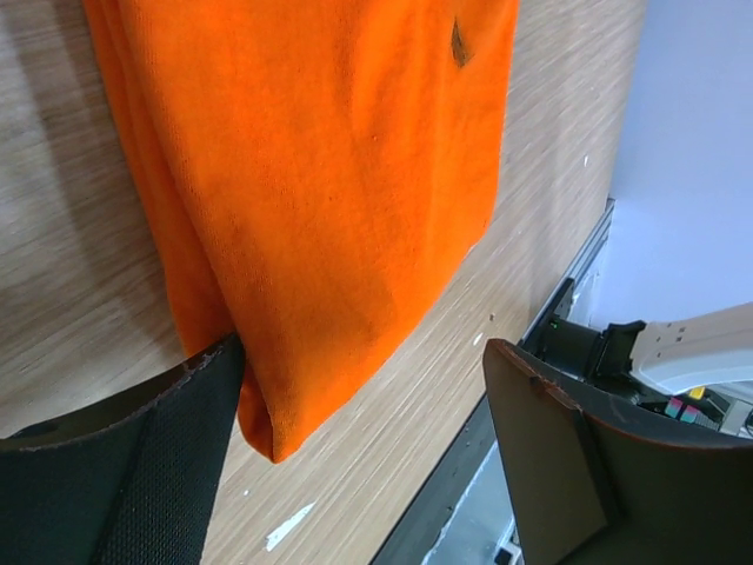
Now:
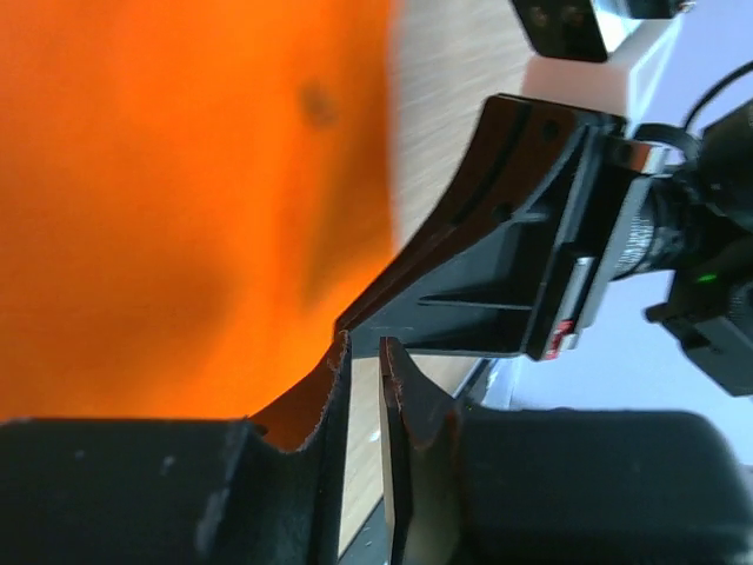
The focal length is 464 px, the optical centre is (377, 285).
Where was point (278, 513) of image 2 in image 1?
on the gripper
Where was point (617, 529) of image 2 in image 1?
on the gripper
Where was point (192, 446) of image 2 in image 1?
on the gripper
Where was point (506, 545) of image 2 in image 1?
on the gripper
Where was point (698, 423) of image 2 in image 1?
on the gripper
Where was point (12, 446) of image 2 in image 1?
on the gripper
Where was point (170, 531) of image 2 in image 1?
on the gripper
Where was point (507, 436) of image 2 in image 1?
on the gripper
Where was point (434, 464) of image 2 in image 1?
on the gripper
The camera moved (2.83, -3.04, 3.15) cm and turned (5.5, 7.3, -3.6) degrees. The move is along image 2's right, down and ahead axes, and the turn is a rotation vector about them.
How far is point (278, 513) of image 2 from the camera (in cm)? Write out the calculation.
In image 1: it moves with the camera, so can't triangulate
Depth by eye ≈ 4.6 cm
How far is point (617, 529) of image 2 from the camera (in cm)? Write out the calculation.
In image 1: it moves with the camera, so can't triangulate
Depth by eye ≈ 2.9 cm
